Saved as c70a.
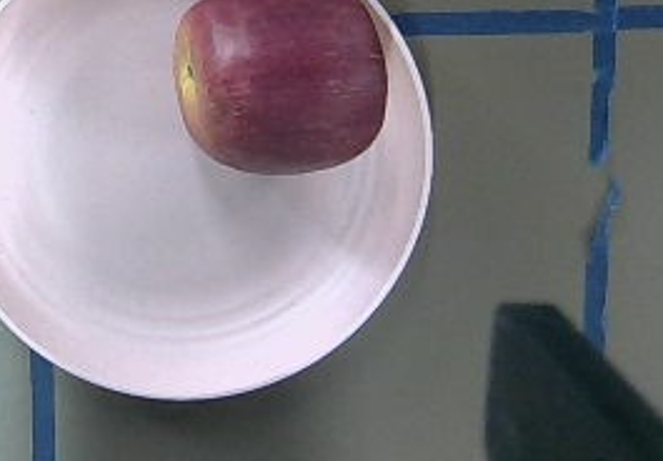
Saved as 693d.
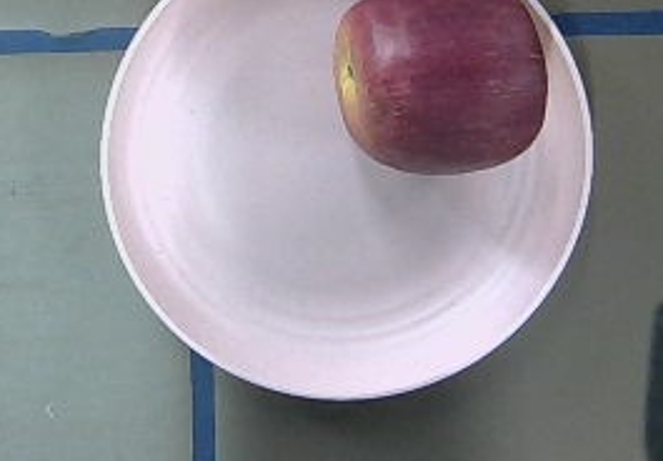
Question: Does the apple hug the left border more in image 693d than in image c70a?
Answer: no

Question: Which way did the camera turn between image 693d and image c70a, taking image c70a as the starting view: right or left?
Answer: left

